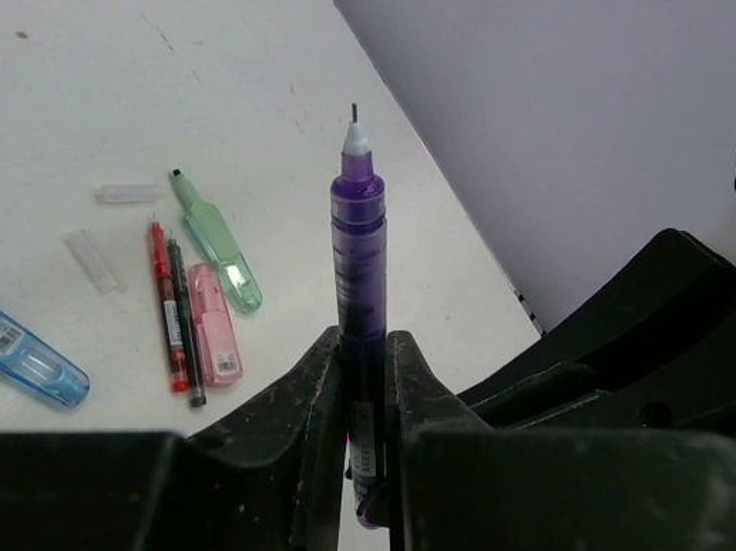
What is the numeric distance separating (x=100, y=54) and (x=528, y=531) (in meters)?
0.467

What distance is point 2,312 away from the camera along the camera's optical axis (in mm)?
295

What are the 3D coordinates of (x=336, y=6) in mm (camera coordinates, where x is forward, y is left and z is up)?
(730, 40, 351)

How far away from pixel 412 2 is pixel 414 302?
15.12 inches

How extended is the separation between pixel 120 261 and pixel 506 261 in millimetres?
522

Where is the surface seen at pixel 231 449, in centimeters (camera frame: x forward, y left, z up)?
(7.2, 1.7, -2.2)

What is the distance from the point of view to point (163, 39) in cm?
46.0

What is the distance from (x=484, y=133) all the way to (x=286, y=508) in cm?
68.7

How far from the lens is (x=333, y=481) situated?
109mm

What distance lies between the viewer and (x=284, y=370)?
0.416 m

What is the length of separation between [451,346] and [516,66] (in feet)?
1.119

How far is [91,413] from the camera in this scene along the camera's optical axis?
31.6 centimetres

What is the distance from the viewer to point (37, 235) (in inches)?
13.13

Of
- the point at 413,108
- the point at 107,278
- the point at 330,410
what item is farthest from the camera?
the point at 413,108

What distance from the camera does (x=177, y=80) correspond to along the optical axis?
0.454m

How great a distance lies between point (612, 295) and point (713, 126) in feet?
1.725

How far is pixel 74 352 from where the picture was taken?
322 mm

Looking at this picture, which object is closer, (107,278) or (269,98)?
(107,278)

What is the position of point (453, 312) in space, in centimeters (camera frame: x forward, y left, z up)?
(59.0, -9.1, -3.9)

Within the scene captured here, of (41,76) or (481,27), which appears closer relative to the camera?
(41,76)

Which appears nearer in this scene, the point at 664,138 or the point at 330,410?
the point at 330,410

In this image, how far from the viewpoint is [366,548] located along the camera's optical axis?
40.4 cm

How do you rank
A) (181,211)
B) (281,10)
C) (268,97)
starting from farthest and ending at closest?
(281,10)
(268,97)
(181,211)
